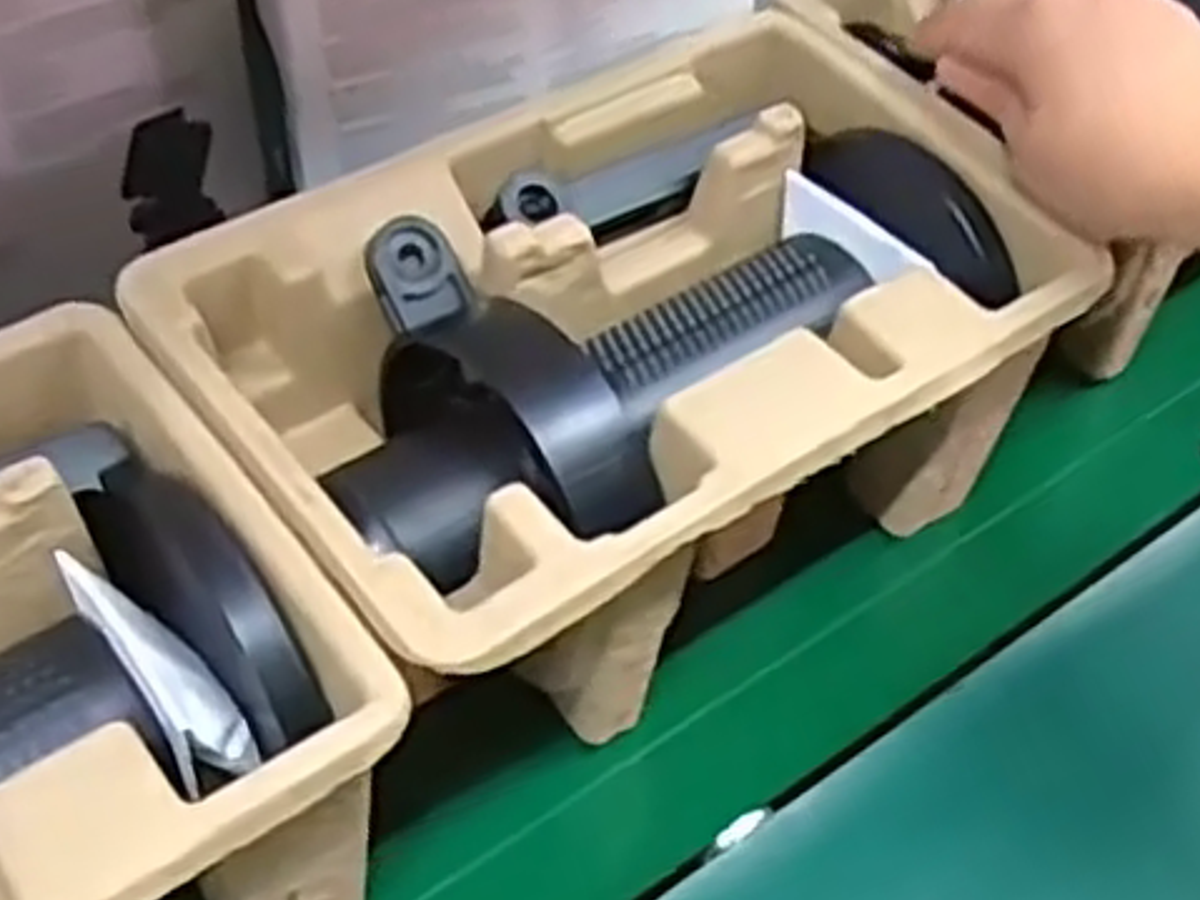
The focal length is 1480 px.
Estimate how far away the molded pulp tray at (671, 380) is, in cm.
42.0
